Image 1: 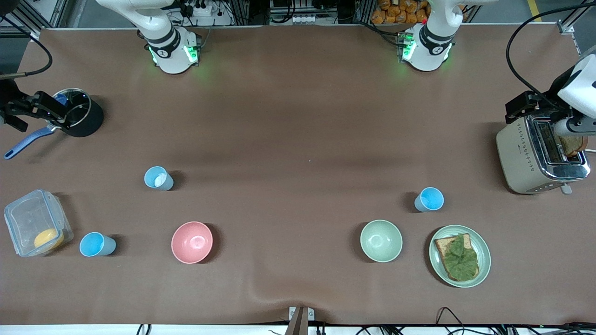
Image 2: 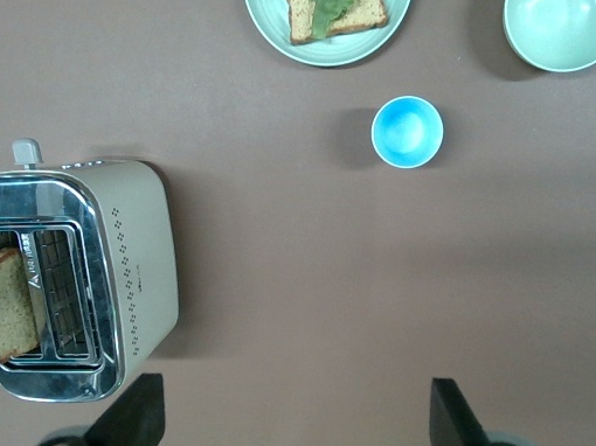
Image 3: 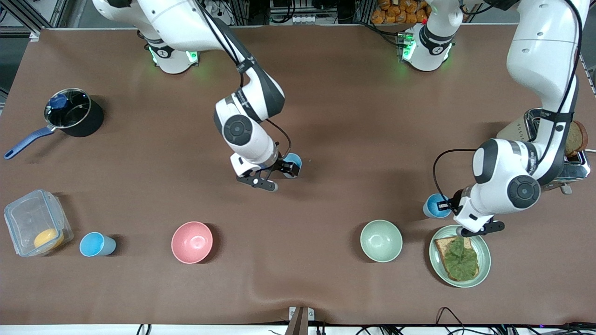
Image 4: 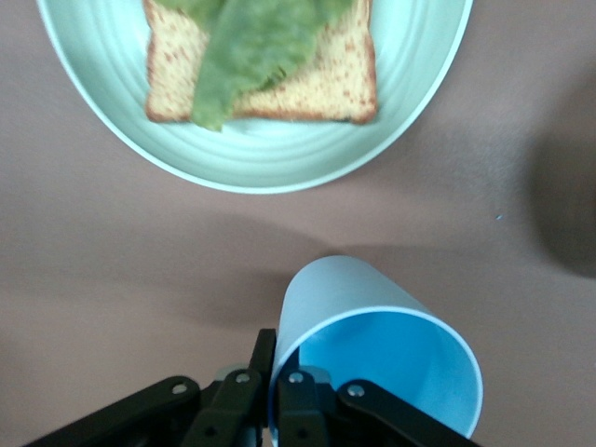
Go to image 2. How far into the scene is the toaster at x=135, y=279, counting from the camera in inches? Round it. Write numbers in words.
Twenty inches.

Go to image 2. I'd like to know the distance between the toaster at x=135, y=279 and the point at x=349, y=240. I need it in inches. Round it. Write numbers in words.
Eleven inches.

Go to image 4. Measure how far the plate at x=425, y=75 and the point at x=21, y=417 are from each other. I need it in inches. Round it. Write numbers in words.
Fourteen inches.

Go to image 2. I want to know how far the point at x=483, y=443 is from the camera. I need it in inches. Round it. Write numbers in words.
Four inches.

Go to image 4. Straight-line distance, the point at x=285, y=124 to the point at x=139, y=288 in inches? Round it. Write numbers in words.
Six inches.

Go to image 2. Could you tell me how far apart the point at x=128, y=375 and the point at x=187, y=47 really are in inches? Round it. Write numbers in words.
Sixteen inches.

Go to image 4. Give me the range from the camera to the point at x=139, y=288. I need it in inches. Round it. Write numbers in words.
Nine inches.

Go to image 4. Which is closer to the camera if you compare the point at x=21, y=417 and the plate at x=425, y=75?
The plate at x=425, y=75.

